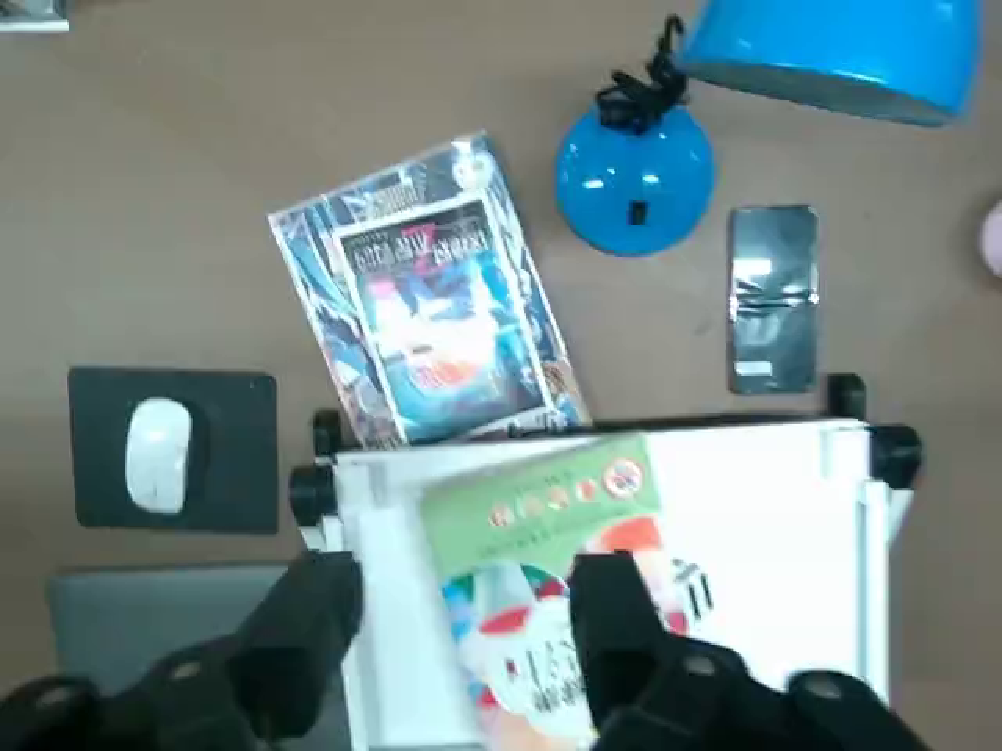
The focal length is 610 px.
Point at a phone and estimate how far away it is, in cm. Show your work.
Pixel: (774, 301)
Edges: (774, 207), (774, 393)
Apparent size = 393 − 207 = 186 px
True size ≈ 16.6 cm
Depth = focal length × true size ÷ apparent size = 610 × 16.6 ÷ 186 = 54.4 cm
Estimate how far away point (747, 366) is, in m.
0.55
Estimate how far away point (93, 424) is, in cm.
58.8
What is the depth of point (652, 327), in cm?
55.5
